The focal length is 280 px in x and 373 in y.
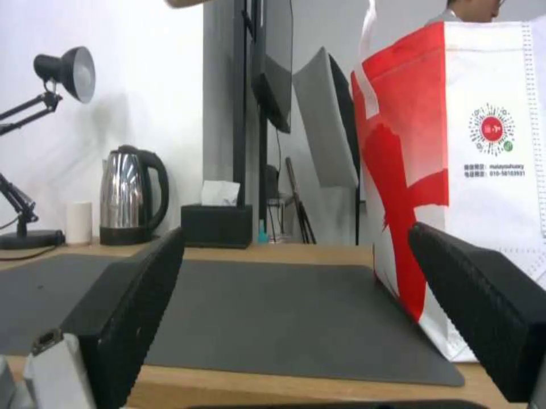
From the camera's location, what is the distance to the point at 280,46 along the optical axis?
3.590ft

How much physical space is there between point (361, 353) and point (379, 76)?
0.824ft

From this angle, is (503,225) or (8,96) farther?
(8,96)

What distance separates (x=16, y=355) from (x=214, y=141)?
78.9 cm

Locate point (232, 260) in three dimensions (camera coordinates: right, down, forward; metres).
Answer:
(-0.113, 0.100, 0.694)

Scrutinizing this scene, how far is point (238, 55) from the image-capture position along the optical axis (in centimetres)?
100.7

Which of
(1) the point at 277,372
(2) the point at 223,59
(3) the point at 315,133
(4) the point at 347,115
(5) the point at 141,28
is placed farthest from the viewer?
(3) the point at 315,133

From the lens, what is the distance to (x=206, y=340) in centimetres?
32.5

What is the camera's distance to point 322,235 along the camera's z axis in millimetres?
3823

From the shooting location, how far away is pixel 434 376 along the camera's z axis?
0.881ft

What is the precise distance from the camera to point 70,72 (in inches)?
29.29

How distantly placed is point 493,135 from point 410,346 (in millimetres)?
192

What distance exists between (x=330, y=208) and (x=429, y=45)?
359.5cm

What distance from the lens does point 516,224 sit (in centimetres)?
27.8

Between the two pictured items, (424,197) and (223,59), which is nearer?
(424,197)

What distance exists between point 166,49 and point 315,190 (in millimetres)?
2993

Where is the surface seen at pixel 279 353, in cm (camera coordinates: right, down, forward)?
(0.2, 12.0, 30.4)

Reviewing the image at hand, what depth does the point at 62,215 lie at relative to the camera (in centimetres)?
102.1

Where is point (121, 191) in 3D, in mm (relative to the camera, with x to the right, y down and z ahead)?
(-468, -35, 824)

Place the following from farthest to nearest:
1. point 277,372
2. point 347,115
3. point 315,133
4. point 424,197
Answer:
point 315,133
point 347,115
point 424,197
point 277,372

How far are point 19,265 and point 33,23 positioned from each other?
0.761 meters

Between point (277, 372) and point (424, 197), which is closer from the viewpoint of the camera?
point (277, 372)

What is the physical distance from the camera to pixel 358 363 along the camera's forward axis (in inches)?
11.33
